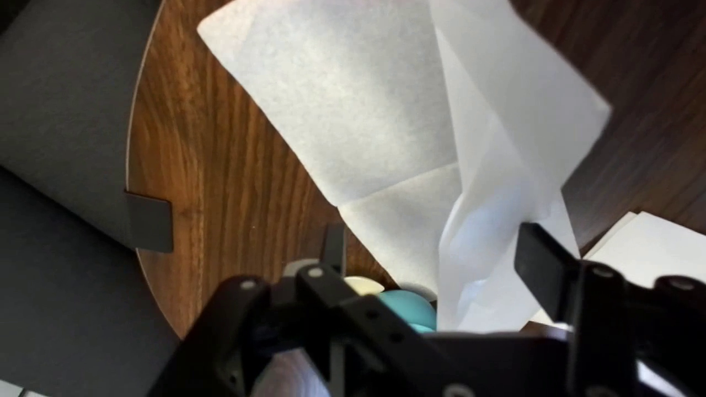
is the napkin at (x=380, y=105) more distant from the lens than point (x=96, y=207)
Nope

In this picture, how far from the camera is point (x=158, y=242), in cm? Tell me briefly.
The distance from the camera to point (x=158, y=242) is 27.0 cm.

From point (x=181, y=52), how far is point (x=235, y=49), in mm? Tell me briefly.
Straight-line distance, point (x=181, y=52) to point (x=235, y=49): 25 mm.

